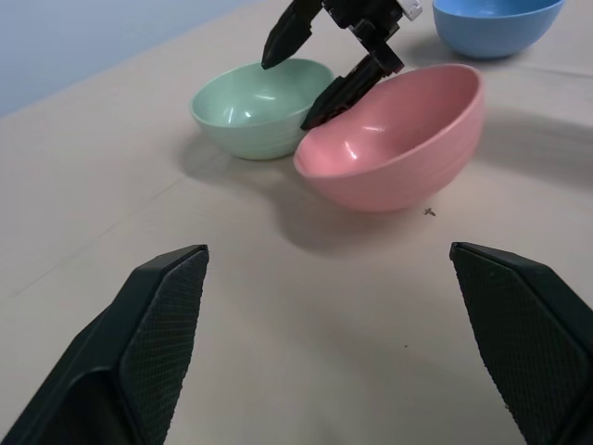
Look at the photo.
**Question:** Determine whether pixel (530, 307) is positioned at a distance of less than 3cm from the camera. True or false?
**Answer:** false

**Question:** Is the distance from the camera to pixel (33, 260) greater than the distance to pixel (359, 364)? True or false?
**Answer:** true

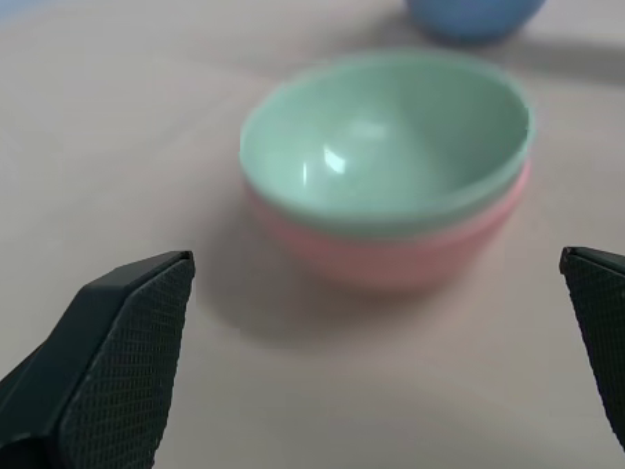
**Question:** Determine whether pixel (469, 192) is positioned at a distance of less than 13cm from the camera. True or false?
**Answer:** false

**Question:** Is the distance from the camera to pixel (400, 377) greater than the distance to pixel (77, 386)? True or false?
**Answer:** true

